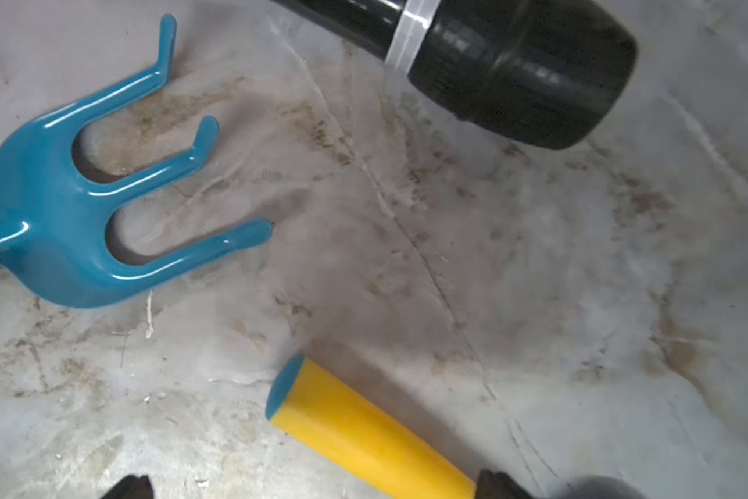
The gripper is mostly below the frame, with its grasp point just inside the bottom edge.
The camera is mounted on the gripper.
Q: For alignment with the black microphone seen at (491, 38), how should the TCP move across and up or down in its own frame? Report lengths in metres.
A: right by 0.050 metres, up by 0.094 metres
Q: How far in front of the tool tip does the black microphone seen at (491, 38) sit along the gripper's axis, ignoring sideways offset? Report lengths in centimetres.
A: 7.0 centimetres
